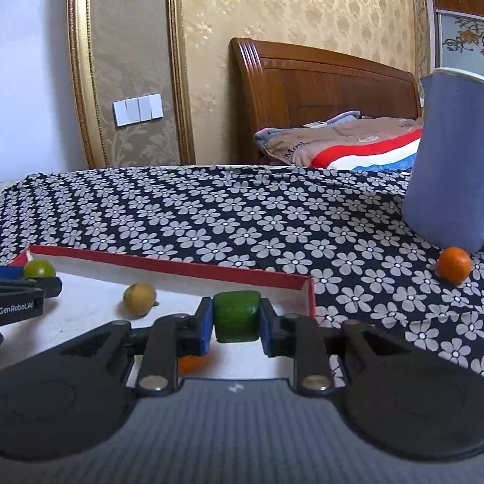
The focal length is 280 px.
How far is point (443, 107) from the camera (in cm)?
24.6
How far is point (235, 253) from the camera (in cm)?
30.9
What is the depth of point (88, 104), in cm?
75.3
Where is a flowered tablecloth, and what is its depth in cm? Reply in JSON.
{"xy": [206, 216], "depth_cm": 37.8}
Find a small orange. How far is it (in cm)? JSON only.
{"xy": [453, 263], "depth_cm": 23.2}
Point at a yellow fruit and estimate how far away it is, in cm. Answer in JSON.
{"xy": [139, 299], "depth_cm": 21.8}
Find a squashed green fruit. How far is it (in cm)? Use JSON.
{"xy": [237, 317], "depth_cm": 12.6}
